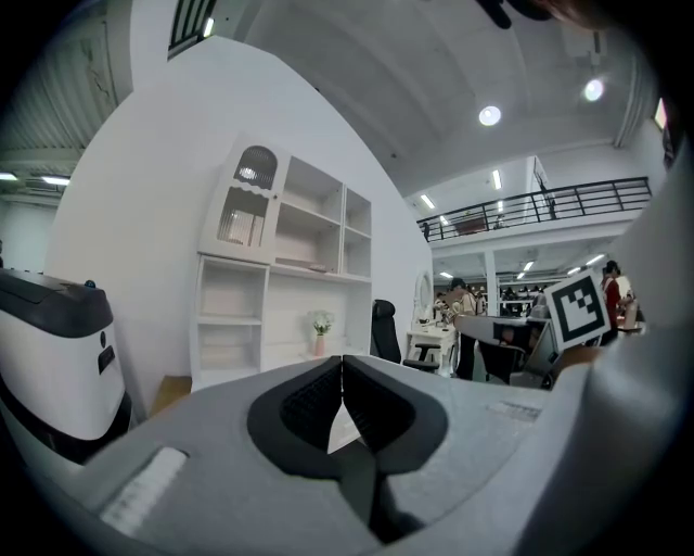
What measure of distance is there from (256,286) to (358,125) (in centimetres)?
512.6

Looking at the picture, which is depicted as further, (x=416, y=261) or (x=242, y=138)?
(x=416, y=261)

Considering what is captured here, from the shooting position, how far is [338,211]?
3.352 feet

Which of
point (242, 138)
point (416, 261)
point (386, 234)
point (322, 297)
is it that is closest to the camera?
point (242, 138)

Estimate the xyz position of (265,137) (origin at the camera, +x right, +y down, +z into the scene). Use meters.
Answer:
(-0.569, -0.992, 0.909)

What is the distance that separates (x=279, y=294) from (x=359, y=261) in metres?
0.622

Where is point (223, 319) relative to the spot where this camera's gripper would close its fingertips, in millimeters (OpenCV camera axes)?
(-494, 132, 455)

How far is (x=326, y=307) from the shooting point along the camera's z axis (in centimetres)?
116.8

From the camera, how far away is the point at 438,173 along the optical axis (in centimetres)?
421.3

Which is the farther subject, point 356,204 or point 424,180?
point 424,180

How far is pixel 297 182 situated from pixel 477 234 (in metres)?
4.480

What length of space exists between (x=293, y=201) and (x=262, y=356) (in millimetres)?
952

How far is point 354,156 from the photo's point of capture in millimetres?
1542

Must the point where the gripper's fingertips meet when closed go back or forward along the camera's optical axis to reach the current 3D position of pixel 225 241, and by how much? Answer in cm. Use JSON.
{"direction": "forward", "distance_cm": 45.1}

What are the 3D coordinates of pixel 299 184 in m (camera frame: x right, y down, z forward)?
(-0.301, -0.619, 1.018)

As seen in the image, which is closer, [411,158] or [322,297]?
[322,297]

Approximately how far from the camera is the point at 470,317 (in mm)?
182

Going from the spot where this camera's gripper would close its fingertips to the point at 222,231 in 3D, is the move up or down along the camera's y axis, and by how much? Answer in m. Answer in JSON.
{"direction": "up", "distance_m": 0.224}

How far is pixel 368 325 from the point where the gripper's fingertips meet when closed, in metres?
1.048

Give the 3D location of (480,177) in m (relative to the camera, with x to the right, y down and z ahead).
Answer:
(4.276, -3.022, 3.763)

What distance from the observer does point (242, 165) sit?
23.74 inches

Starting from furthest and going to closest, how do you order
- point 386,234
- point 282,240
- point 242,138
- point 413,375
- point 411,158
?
point 411,158
point 386,234
point 282,240
point 242,138
point 413,375

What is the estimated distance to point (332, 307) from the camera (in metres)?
1.199

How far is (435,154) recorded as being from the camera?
4.022 meters

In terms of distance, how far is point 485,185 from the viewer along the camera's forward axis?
3.795 metres

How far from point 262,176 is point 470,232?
16.215 ft

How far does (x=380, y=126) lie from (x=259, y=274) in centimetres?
522.7
